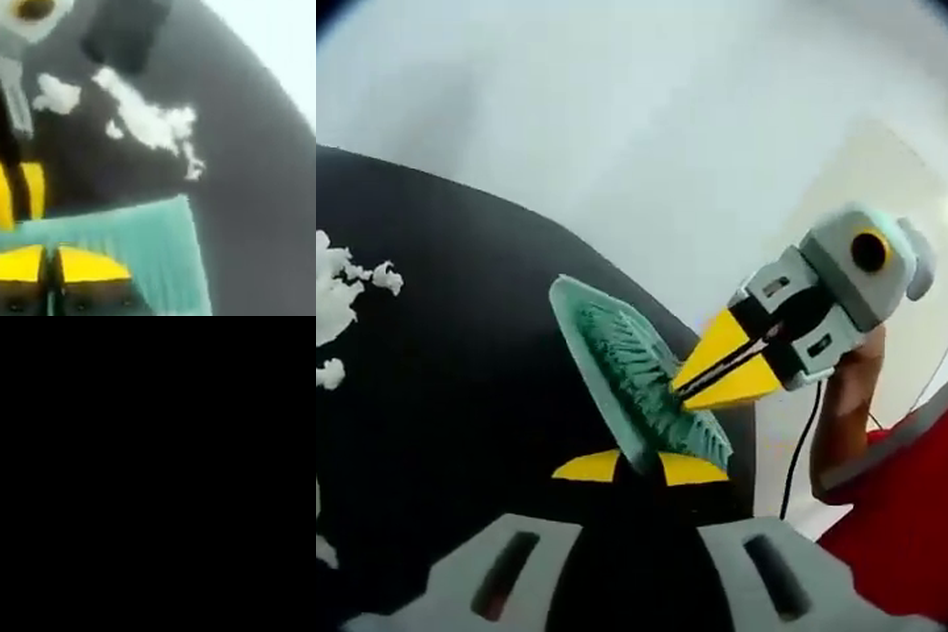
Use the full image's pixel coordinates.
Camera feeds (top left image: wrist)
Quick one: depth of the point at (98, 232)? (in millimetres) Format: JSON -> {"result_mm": 138}
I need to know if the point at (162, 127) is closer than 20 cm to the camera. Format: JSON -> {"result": false}
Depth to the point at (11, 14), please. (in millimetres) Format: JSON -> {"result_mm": 135}
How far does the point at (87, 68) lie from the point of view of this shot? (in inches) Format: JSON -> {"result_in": 12.3}
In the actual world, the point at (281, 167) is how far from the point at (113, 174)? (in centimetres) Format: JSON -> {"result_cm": 27.4}
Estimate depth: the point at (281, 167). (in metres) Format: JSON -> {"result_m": 0.405}
